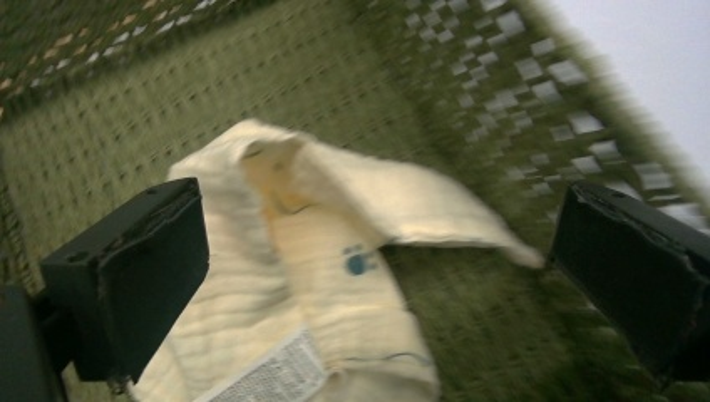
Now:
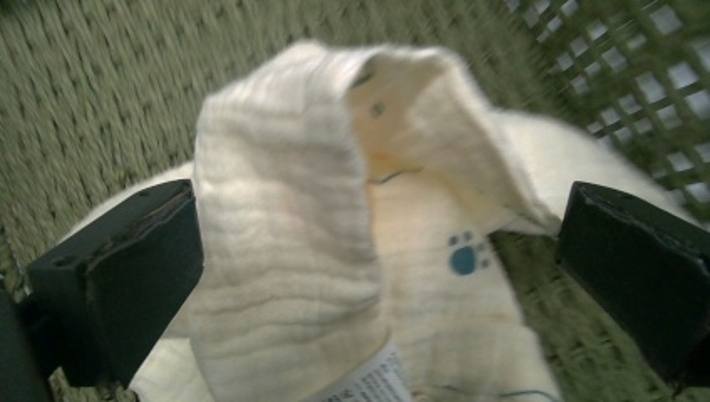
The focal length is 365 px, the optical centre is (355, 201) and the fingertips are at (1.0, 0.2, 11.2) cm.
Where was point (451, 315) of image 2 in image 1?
[350, 305]
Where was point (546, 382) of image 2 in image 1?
[419, 347]
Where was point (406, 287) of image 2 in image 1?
[315, 284]
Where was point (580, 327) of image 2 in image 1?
[460, 314]
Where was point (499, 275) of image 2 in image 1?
[385, 275]
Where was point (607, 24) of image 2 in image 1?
[446, 98]
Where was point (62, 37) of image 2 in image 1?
[77, 120]
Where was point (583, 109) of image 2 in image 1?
[452, 154]
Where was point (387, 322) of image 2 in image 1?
[305, 311]
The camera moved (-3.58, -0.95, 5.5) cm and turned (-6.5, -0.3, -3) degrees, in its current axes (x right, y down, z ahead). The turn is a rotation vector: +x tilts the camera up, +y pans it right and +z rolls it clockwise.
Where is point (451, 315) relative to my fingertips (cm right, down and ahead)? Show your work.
In image 1: (350, 305)
Lens distortion: small
With the camera's turn undone = (350, 305) rotated by (6.5, 0.3, 3) degrees = (348, 261)
Parallax in x = 348 − 451 = -103 px
Pixels from centre = 348 − 355 = -7 px
Depth = (focal length × move right − pixels from centre × move ahead) ÷ parallax = (365 × (-3.58) − (-7) × 5.5) ÷ (-103) = (-1306.7 − (-38.5)) ÷ (-103) = -1268.2 ÷ (-103) = 12.3 cm
Right of the camera = (x − centre x) × depth ÷ focal length = (451 − 355) × 12.3 ÷ 365 = 3.2 cm
Down from the camera = (y − centre y) × depth ÷ focal length = (315 − 201) × 12.3 ÷ 365 = 3.8 cm
Offset = (right, down, depth) − fingertips = (3.2, 3.8, 12.3) − (1.0, 0.2, 11.2) = (2.2, 3.6, 1.1) cm
Between the fingers? no
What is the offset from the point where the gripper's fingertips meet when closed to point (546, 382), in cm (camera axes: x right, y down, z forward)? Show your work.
In image 1: (419, 347)
Lens distortion: small
With the camera's turn undone = (419, 347) rotated by (6.5, 0.3, 3) degrees = (412, 304)
Parallax in x = 412 − 546 = -134 px
Pixels from centre = 412 − 355 = 57 px
Depth = (focal length × move right − pixels from centre × move ahead) ÷ parallax = (365 × (-3.58) − 57 × 5.5) ÷ (-134) = (-1306.7 − 313.5) ÷ (-134) = -1620.2 ÷ (-134) = 12.1 cm
Right of the camera = (x − centre x) × depth ÷ focal length = (546 − 355) × 12.1 ÷ 365 = 6.3 cm
Down from the camera = (y − centre y) × depth ÷ focal length = (382 − 201) × 12.1 ÷ 365 = 6.0 cm
Offset = (right, down, depth) − fingertips = (6.3, 6.0, 12.1) − (1.0, 0.2, 11.2) = (5.3, 5.8, 0.9) cm
Between the fingers? no
